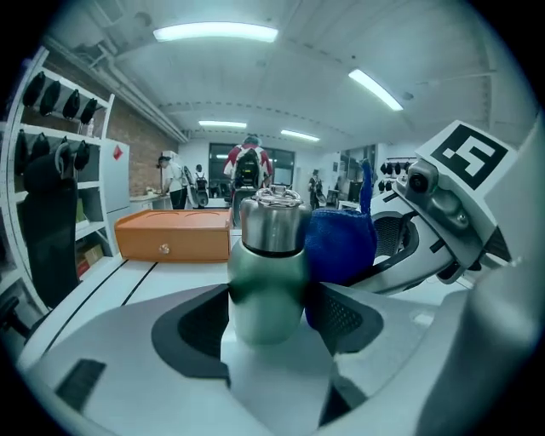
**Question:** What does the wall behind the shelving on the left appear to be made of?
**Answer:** The wall appears to be made of brick.

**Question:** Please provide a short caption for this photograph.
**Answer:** Gripper at a bottle in a workshop

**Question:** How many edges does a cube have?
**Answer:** A cube has twelve edges.

**Question:** Guess how far the green drink bottle at [266, 289] is from the lens. Measure in m.
**Answer:** around 0.071 m

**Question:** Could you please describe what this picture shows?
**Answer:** A wide-angle view shows a gripper around a pale green bottle with a silver top, with an orange box and a blue item nearby and people standing in a bright room beyond.

**Question:** Pick the farther one: the point at [341, 248] or pixel [157, 251].
**Answer:** pixel [157, 251]

**Question:** From the camera's point of view, is pixel [215, 249] more than 0.09 m away?
**Answer:** yes

